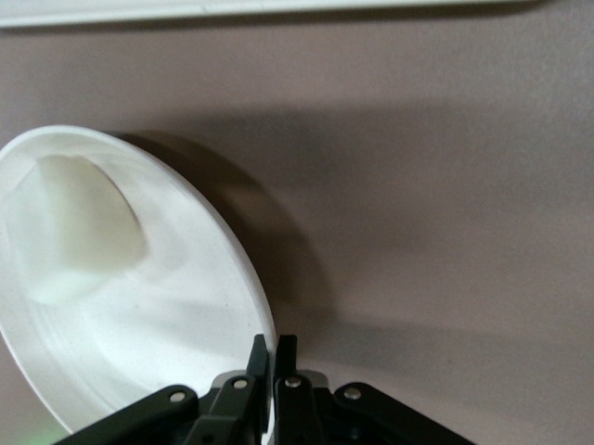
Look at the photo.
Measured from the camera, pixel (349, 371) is 171 mm away.
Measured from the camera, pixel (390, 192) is 137 mm away.
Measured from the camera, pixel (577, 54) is 104 mm away.
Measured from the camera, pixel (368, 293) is 154 mm away.
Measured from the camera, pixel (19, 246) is 185 mm away.
